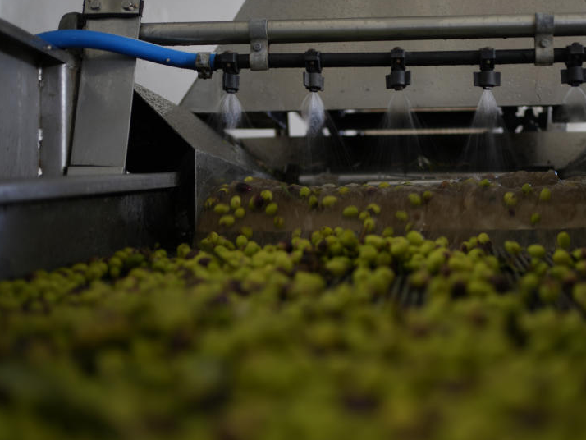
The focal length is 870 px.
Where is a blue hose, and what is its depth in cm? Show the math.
Location: (121, 47)
Endpoints: (39, 34), (212, 63)
Size in the image = √((212 − 39)² + (63 − 34)²) = 175 px
Real size ≈ 23.2 cm
Distance = focal length × real size ÷ size in the image = 870 × 23.2 ÷ 175 = 115.3 cm
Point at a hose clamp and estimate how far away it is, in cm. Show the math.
Location: (545, 38)
Endpoints: (545, 13), (545, 65)
Size in the image = 65 − 13 = 52 px
Real size ≈ 6.9 cm
Distance = focal length × real size ÷ size in the image = 870 × 6.9 ÷ 52 = 115.4 cm
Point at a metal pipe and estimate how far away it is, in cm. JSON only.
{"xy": [402, 27], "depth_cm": 117.1}
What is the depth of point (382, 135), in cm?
145.9
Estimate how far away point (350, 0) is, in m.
1.451
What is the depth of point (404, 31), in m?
1.174
